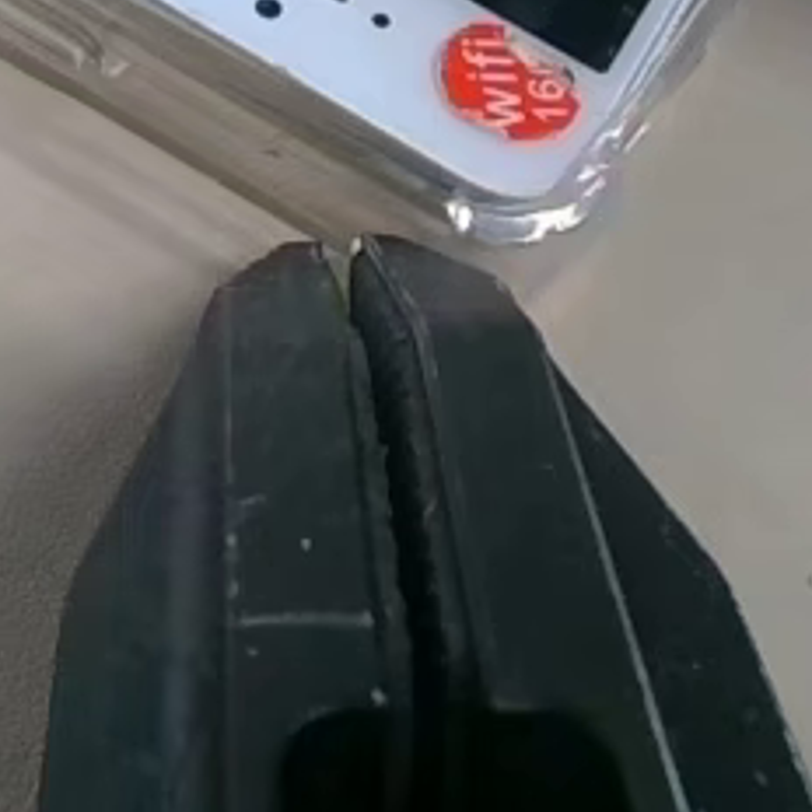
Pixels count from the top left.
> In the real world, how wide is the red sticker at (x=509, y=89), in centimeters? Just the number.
1.1
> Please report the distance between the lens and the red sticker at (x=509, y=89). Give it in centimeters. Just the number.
10.7
